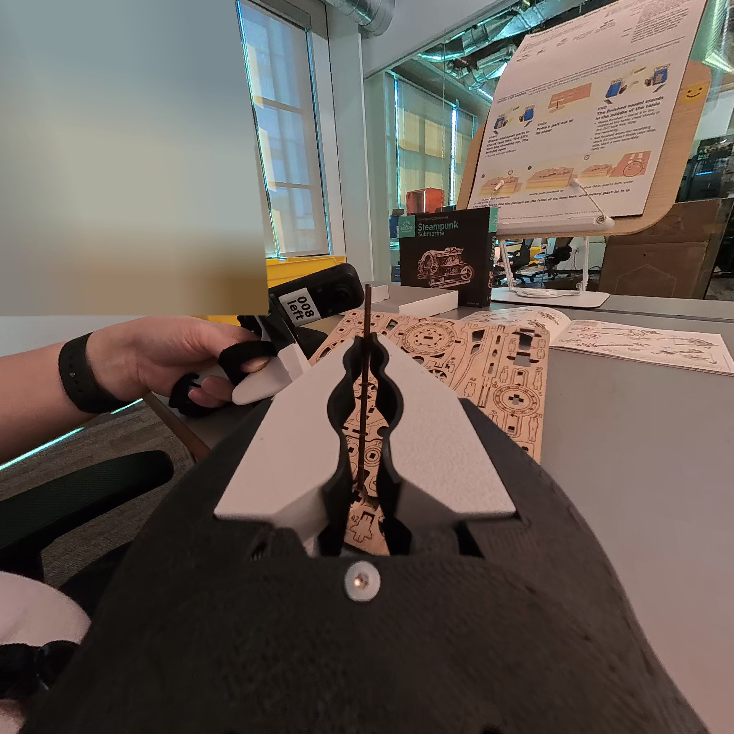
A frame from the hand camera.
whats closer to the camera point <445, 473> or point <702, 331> When point <445, 473> and point <702, 331> are compared by distance to the camera, the closer is point <445, 473>.
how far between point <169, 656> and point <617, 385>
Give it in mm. Point <617, 385> lies at a distance from point <169, 656> of about 339 mm.
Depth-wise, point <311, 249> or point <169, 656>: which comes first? Of point <311, 249> and point <169, 656>, the camera is closer to point <169, 656>.
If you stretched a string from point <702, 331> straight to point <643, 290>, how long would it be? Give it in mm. Measured in 3D, the distance from point <702, 331> to point <643, 290> is 2487 mm.
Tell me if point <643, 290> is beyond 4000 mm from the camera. No
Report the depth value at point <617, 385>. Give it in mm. The depth of point <617, 385> is 272 mm.
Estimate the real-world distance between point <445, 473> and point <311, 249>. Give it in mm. Point <445, 473> and point <311, 249> sit about 3760 mm from each other.
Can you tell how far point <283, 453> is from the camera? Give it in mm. In camera coordinates, point <283, 453> has a depth of 78 mm.
